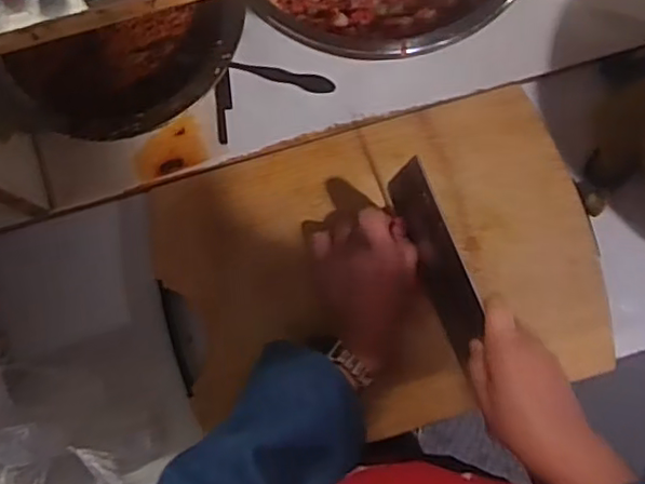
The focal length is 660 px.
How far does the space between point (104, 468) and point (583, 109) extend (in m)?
0.553

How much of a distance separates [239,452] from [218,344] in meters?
0.152

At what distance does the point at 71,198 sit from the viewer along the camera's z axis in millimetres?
596

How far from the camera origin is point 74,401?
548 mm

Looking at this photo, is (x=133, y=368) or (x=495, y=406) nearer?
(x=495, y=406)

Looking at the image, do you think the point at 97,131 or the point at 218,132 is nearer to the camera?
the point at 97,131

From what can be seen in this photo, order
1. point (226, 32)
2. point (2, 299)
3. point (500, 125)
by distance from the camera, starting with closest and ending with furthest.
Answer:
point (226, 32)
point (2, 299)
point (500, 125)

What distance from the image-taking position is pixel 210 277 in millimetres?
598

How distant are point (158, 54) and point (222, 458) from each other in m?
0.340

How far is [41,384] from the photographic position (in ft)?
1.753

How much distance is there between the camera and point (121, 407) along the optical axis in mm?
579

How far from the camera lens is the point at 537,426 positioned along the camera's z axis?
447 millimetres

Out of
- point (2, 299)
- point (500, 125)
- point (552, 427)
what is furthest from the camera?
point (500, 125)

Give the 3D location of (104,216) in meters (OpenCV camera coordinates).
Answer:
(-0.206, -0.024, 0.613)

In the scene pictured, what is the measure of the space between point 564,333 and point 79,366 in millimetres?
433

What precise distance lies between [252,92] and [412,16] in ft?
0.522

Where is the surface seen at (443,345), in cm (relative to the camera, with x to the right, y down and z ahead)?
(11.0, 9.4, 60.4)

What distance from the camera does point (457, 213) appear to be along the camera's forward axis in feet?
2.010

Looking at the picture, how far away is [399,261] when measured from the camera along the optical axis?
556mm

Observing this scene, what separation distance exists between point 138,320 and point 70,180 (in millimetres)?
144

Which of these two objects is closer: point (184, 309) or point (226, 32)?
point (226, 32)

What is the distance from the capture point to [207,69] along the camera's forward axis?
0.495 metres

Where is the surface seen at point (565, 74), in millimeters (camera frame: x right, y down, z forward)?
(241, -167, 666)
